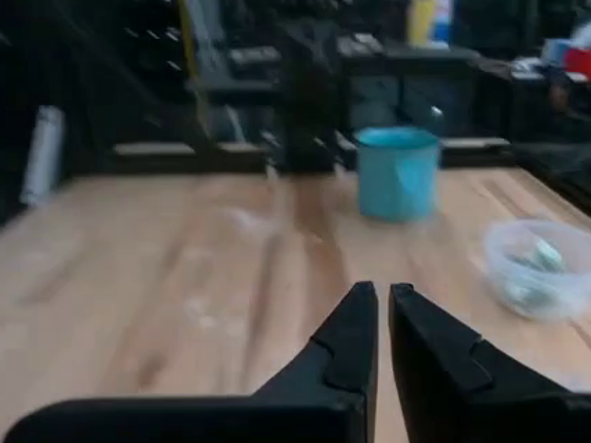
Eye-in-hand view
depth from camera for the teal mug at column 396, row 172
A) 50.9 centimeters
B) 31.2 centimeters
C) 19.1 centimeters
A)

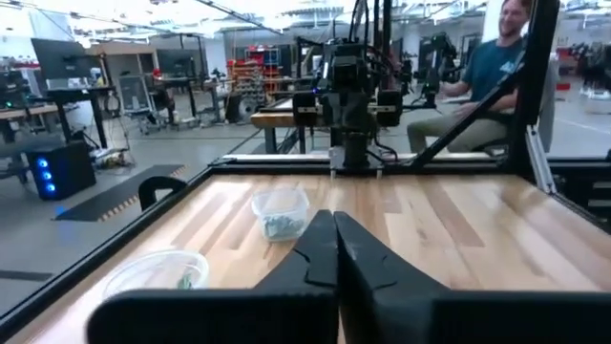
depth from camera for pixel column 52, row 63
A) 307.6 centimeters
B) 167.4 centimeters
A)

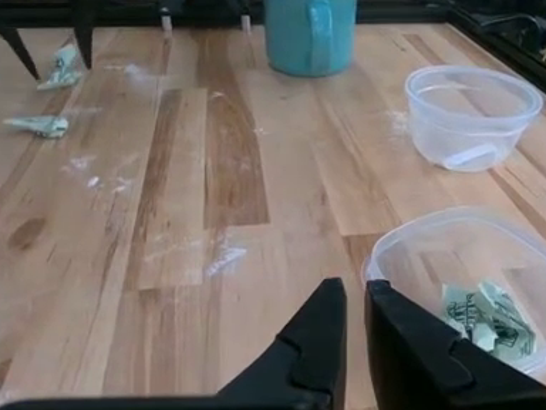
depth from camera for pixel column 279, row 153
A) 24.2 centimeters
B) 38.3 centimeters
B)

